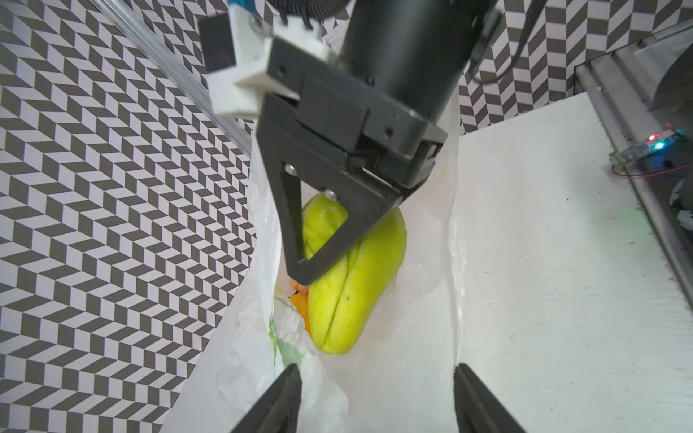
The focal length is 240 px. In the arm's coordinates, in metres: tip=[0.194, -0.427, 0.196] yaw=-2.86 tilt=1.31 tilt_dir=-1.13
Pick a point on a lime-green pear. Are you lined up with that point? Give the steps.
Lime-green pear: at (360, 292)
Going straight down, the gripper lands: below the picture
Gap right in the picture ≈ -0.010 m
Gap up in the picture ≈ 0.042 m
Picture right, in the arm's axes = (cos(yaw), sin(yaw)) = (cos(-2.86), sin(-2.86)) = (-0.961, -0.278)
Picture up, in the arm's axes = (-sin(yaw), cos(yaw)) = (0.278, -0.961)
Move = gap right · picture right + gap up · picture up = -0.010 · (-0.961, -0.278) + 0.042 · (0.278, -0.961) = (0.021, -0.038) m
Goal = tip + move = (0.194, -0.427) + (0.021, -0.038) = (0.215, -0.465) m
Distance to move = √(0.021² + (-0.038)²) = 0.043 m
Lined up (within 0.02 m)? 0.043 ≥ 0.02, so no
